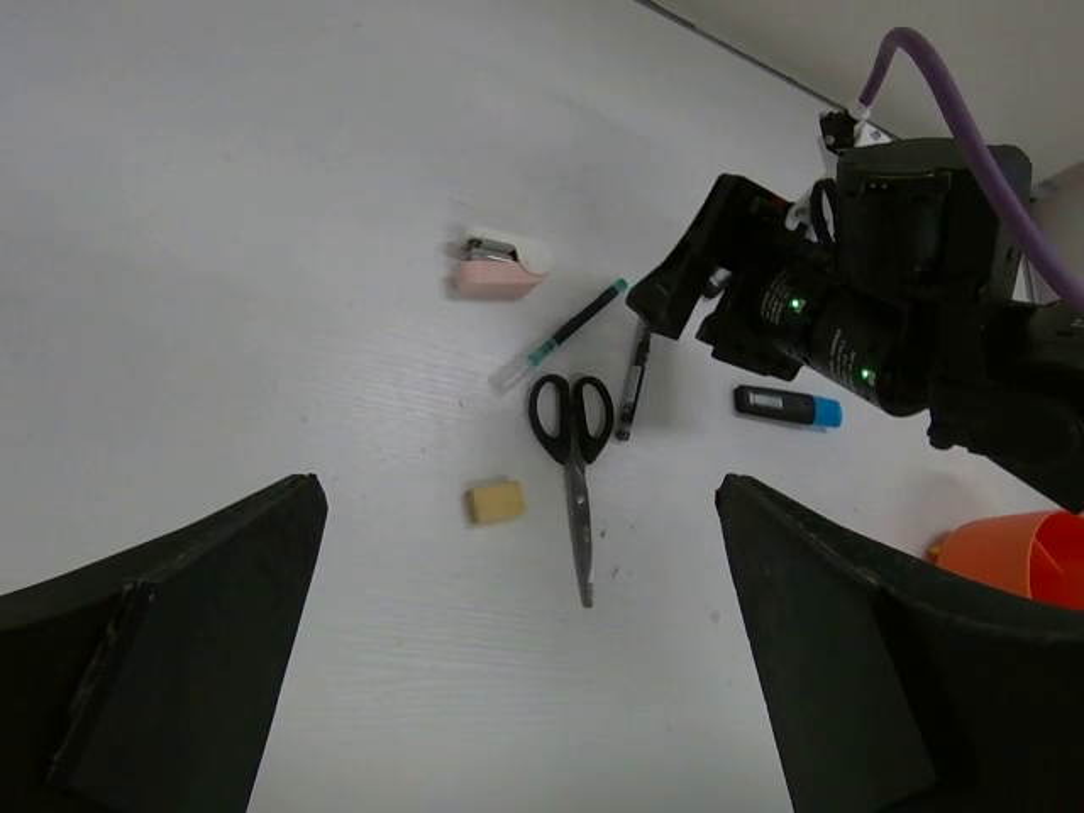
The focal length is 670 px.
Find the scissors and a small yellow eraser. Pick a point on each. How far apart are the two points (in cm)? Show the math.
Scissors: pixel (573, 447), depth ≈ 45.3 cm
Small yellow eraser: pixel (492, 503), depth ≈ 41.1 cm
Offset across the image ≈ 6.1 cm
Depth offset = 45.3 - 41.1 = 4.2 cm
Straight-line distance = sqrt(offset across the image^2 + depth offset^2) = sqrt(6.1^2 + 4.2^2) = 7.4 cm
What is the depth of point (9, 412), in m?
0.323
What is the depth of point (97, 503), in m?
0.330
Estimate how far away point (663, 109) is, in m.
0.582
